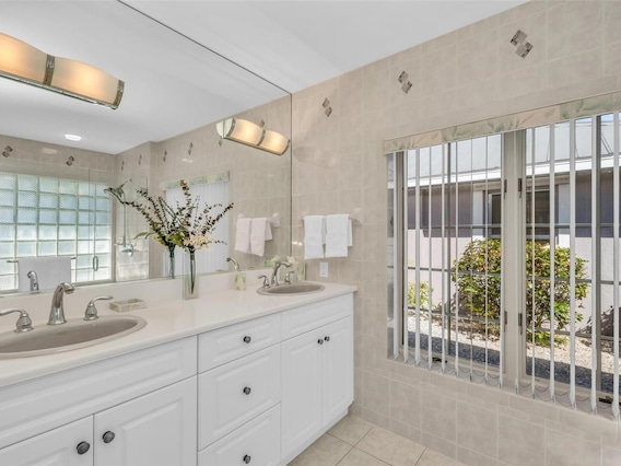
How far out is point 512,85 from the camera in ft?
5.45

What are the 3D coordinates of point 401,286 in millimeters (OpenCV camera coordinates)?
(613, 355, 2116)

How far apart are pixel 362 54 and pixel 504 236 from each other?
4.78ft

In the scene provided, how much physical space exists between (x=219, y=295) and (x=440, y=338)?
4.53 feet

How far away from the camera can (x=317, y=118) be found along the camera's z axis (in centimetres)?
249

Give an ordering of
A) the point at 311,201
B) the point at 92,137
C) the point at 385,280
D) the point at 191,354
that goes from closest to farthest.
the point at 191,354, the point at 92,137, the point at 385,280, the point at 311,201

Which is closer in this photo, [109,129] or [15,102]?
[15,102]

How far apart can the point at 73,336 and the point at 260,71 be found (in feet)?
6.52

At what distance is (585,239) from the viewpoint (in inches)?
58.8

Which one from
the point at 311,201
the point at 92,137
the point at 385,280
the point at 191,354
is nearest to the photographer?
the point at 191,354

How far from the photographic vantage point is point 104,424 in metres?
1.04

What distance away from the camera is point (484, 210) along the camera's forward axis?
5.83 ft

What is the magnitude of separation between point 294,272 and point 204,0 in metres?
1.77

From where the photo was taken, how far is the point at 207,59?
2044 mm

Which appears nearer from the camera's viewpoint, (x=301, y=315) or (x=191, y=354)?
(x=191, y=354)

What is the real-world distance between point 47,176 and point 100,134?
12.3 inches

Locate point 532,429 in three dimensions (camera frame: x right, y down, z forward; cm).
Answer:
(114, 100, 160)

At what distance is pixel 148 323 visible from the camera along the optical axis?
1.34m

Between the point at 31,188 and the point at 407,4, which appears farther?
the point at 407,4

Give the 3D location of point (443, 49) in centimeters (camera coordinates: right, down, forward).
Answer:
(80, -109, 189)

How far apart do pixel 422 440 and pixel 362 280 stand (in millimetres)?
1042

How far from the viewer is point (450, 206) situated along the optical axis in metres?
1.88

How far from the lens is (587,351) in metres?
1.49
